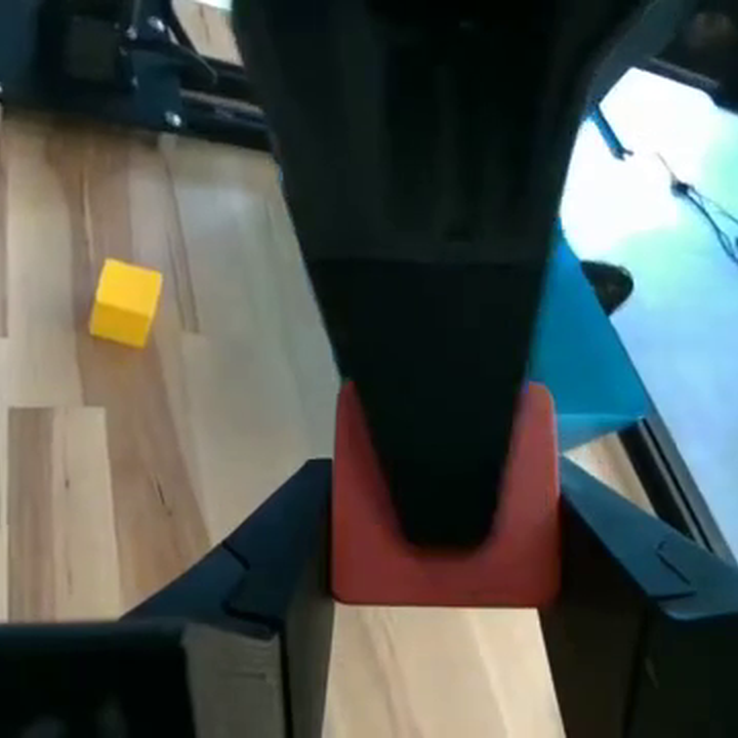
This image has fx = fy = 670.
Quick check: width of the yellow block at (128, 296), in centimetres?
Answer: Approx. 2.9 centimetres.
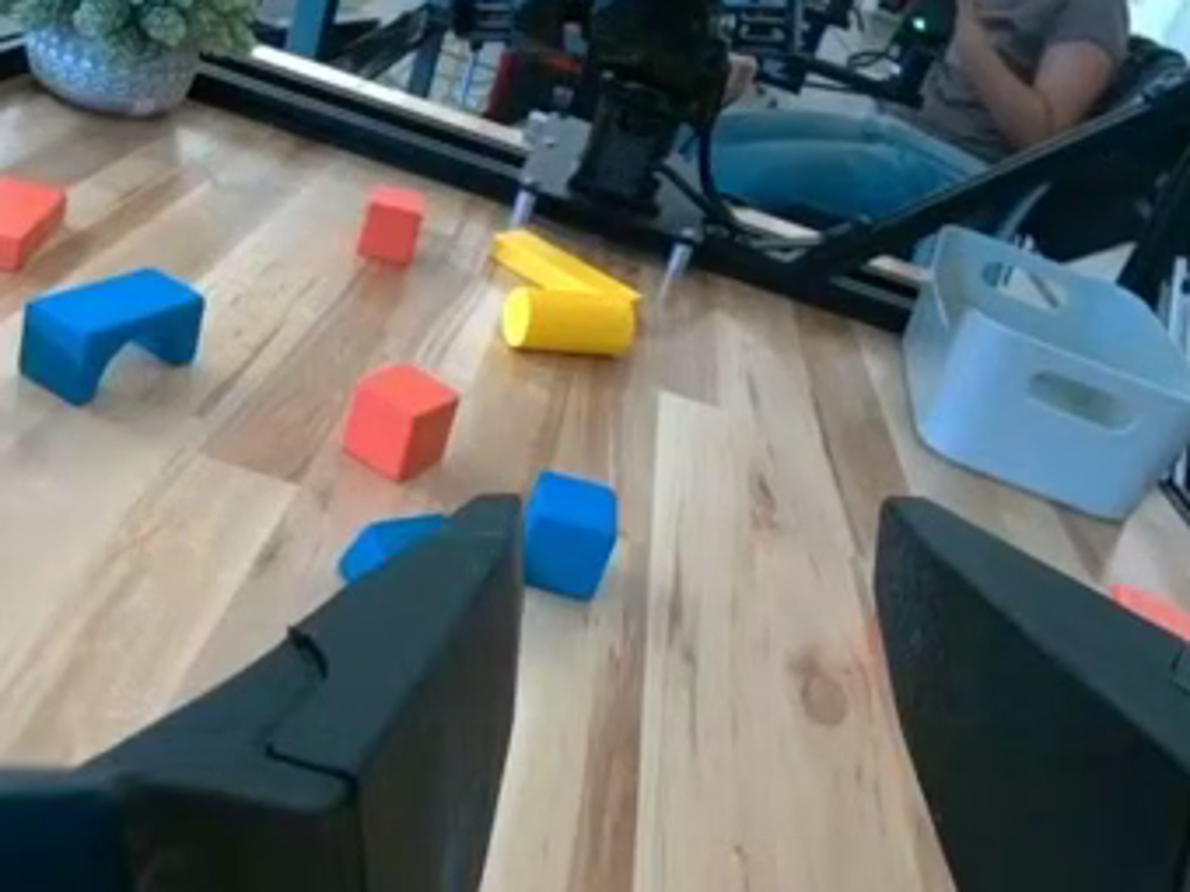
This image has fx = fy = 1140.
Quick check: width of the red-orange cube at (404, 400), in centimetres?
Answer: Approx. 3.7 centimetres.
